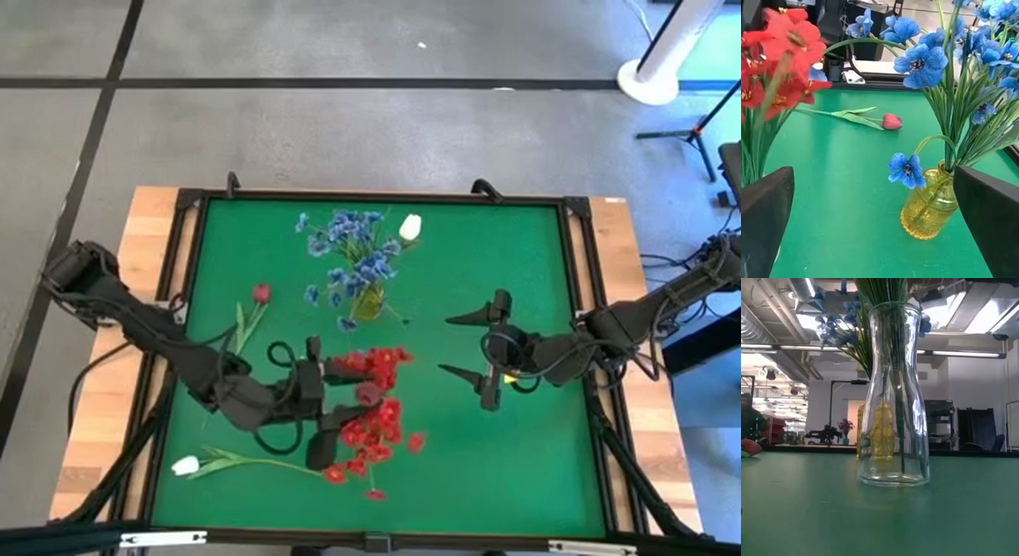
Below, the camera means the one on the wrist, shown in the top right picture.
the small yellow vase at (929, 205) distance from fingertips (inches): 9
